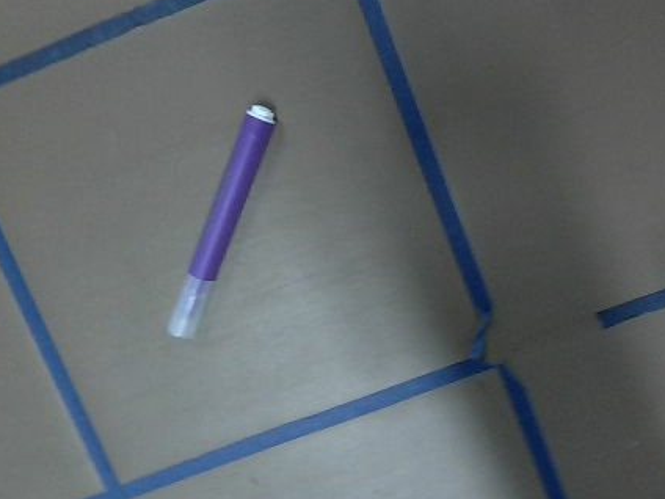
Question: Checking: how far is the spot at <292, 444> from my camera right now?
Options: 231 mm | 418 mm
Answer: 418 mm

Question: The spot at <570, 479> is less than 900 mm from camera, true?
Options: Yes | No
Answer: Yes

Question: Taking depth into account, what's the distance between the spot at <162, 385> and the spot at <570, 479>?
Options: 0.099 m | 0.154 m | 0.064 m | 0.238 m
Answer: 0.238 m

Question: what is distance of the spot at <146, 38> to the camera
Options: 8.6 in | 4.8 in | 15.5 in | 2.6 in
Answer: 15.5 in

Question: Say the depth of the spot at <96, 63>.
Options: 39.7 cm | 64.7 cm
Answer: 39.7 cm

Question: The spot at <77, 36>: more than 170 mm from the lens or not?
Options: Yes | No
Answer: Yes

